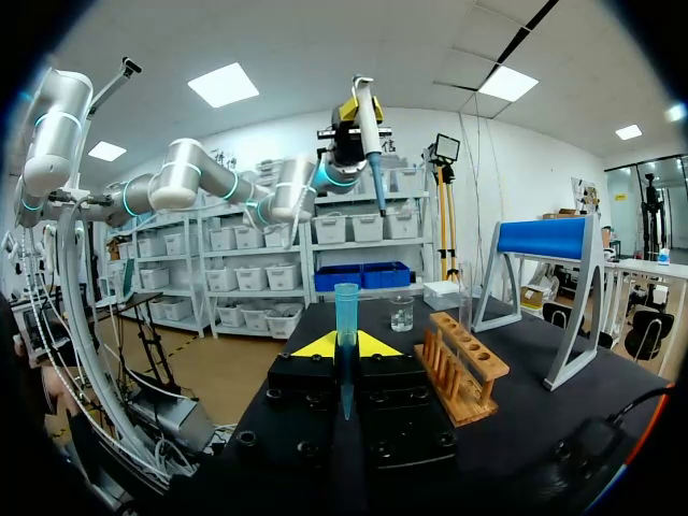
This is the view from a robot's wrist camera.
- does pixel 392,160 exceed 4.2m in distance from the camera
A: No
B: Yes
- A
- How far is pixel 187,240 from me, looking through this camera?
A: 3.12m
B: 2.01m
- B
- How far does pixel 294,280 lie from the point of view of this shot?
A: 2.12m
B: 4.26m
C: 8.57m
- A
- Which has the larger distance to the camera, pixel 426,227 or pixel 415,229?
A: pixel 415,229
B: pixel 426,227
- B
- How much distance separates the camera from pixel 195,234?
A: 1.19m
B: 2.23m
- B
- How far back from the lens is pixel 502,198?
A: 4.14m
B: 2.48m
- B
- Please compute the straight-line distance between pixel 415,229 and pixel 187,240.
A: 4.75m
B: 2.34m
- B
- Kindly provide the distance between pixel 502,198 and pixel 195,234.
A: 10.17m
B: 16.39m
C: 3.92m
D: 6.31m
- C
